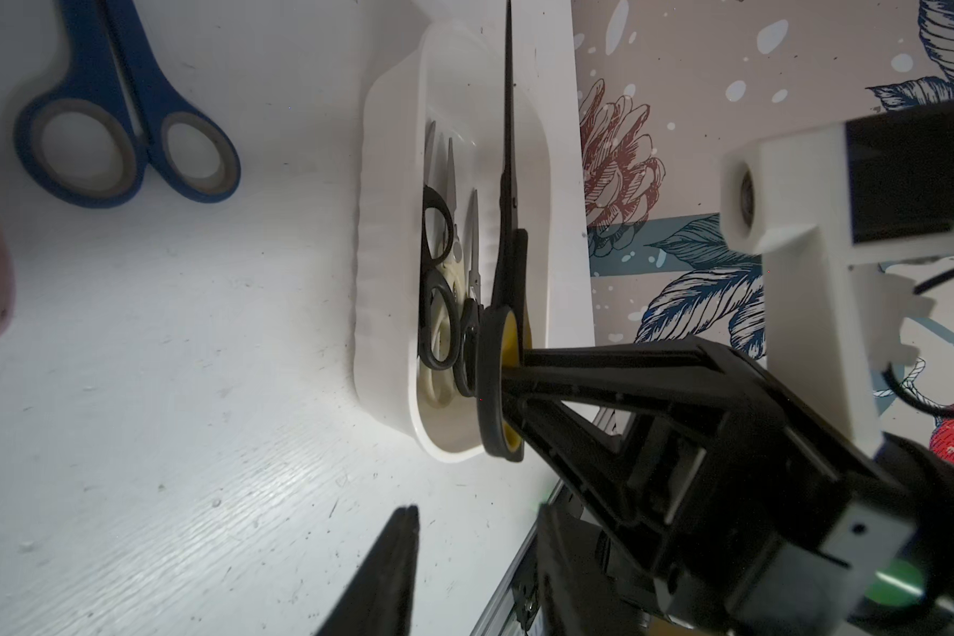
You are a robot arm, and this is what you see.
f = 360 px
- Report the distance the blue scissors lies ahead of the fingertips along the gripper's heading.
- 8.6 cm
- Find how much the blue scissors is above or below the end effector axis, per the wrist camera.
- up 9.6 cm
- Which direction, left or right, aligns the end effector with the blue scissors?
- left
